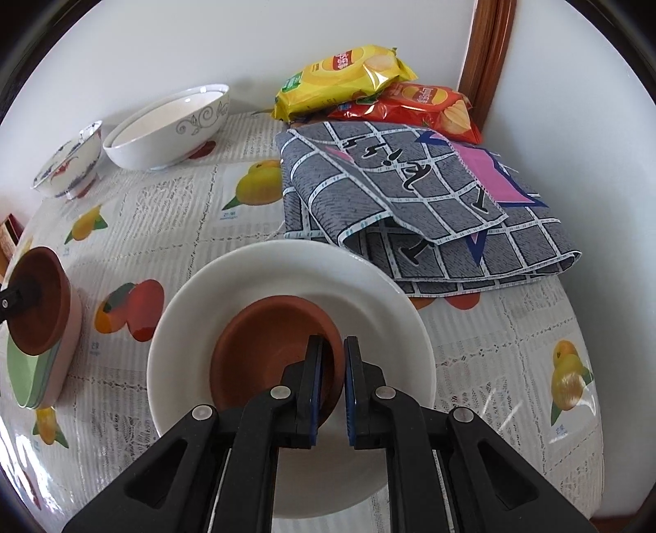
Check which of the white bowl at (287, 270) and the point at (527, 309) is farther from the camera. The point at (527, 309).
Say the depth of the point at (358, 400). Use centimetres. 7.6 cm.
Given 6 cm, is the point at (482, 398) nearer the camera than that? No.
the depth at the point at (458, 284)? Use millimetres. 171 mm.
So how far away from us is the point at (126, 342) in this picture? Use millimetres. 141 mm.
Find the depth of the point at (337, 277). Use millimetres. 120 mm.
